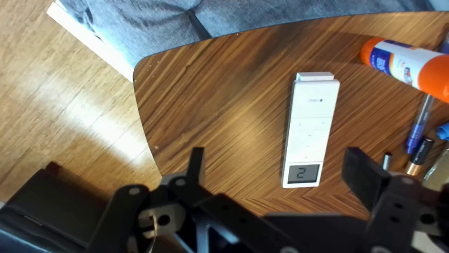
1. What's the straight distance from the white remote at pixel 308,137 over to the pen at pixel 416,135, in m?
It comes to 0.123 metres.
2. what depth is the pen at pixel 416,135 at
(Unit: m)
I'd say 0.285 metres.
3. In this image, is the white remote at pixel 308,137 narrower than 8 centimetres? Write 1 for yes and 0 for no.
1
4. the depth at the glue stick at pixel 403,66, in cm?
Looks like 19.0 centimetres.
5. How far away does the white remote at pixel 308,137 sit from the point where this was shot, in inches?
Close to 10.8 inches.
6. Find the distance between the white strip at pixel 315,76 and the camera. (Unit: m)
It's about 0.247 metres away.
